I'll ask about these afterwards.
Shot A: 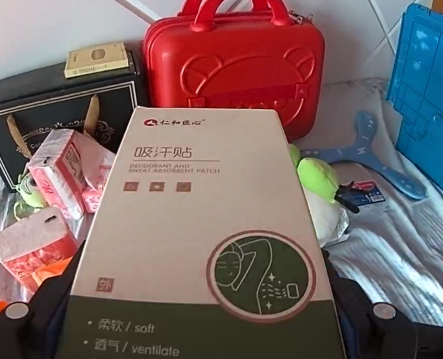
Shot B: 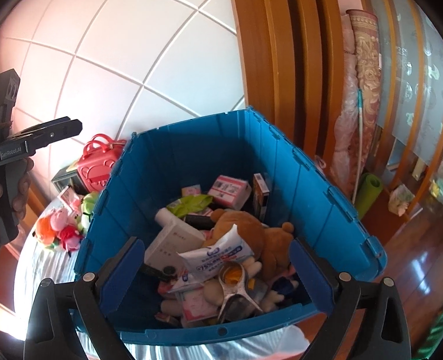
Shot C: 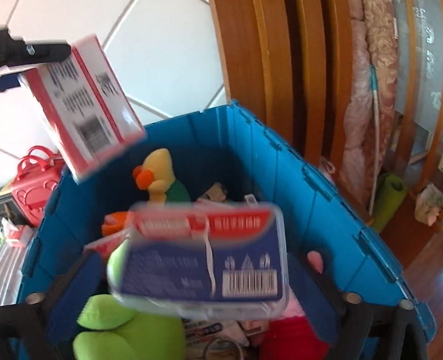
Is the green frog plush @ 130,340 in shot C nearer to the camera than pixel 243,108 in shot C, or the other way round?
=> The green frog plush @ 130,340 in shot C.
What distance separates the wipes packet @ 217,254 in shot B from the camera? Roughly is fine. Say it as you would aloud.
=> Twenty-six centimetres.
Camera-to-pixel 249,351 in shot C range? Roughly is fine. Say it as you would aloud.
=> Twenty-two centimetres.
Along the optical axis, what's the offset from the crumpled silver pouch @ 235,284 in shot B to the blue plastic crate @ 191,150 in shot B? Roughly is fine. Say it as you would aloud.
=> Thirty-seven centimetres.
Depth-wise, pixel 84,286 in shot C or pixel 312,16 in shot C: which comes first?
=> Pixel 84,286 in shot C.
